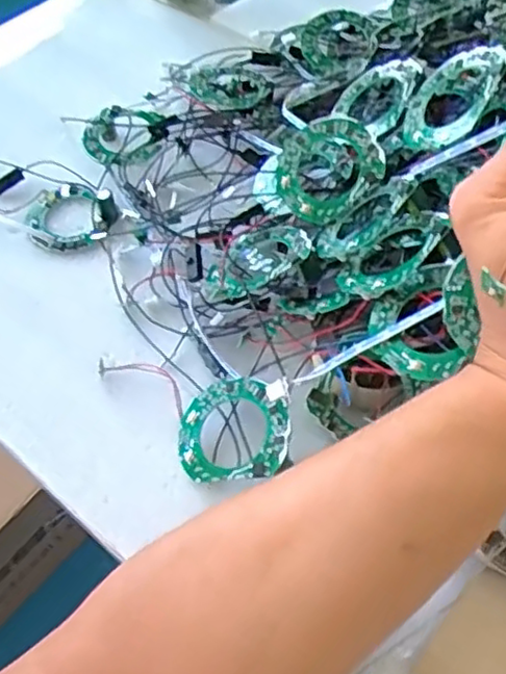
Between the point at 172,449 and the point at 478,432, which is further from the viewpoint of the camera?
the point at 172,449

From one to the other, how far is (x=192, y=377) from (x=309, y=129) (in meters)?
0.172

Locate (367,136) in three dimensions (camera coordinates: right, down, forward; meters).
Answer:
(0.069, -0.121, 0.421)

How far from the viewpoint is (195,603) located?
27.4 cm

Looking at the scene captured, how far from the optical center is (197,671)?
0.895 feet

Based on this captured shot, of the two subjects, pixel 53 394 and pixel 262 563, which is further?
pixel 53 394

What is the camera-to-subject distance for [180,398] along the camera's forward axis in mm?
412

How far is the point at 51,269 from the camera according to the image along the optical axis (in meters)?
0.481

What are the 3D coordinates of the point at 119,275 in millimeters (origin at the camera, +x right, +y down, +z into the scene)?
(-91, -42, 469)

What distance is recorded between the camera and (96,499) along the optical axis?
379mm

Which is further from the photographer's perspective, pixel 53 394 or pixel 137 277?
pixel 137 277

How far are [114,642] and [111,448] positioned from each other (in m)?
0.132

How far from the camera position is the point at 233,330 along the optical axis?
0.436 metres

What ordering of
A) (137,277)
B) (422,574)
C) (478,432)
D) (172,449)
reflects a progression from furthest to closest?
(137,277)
(172,449)
(422,574)
(478,432)

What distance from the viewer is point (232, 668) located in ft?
0.896

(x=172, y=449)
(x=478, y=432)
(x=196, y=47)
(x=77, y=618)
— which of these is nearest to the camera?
(x=478, y=432)

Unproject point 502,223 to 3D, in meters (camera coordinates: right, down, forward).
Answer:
(0.084, -0.038, 0.235)

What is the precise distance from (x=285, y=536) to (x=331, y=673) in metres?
0.063

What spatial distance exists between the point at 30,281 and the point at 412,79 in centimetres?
28.1

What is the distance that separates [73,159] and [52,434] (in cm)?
26.9

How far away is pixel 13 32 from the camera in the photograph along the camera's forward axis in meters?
0.623

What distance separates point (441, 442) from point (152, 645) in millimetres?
139

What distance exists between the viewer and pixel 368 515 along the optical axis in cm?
26.0
